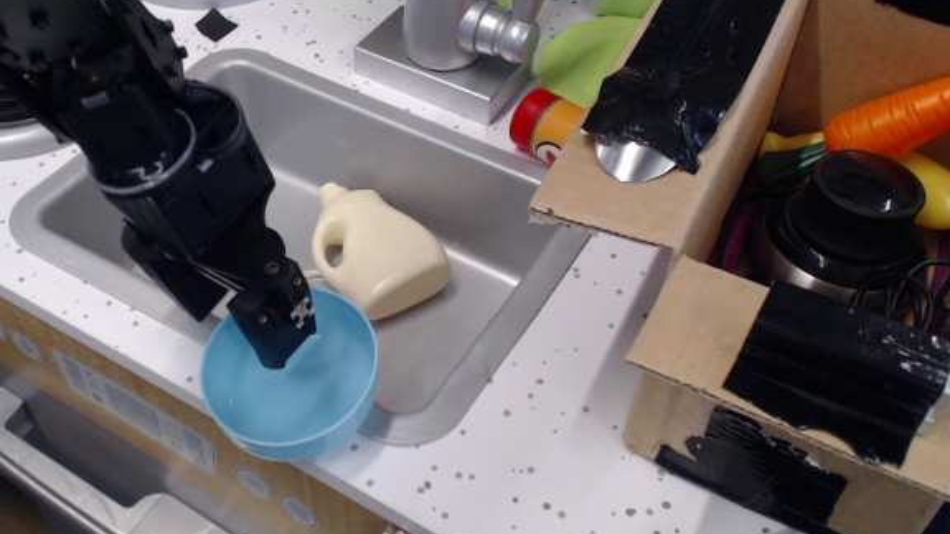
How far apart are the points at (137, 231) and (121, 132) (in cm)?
8.7
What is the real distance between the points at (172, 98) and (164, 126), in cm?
1.0
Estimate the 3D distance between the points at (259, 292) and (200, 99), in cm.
7.4
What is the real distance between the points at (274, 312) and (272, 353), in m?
0.024
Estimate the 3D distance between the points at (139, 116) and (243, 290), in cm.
8.3
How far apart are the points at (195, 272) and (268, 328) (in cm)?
6.7
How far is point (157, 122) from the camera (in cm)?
33.2
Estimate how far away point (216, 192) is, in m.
0.369
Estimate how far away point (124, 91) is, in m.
0.318
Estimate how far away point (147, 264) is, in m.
0.412
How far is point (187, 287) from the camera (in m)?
0.433
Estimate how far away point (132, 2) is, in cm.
31.2
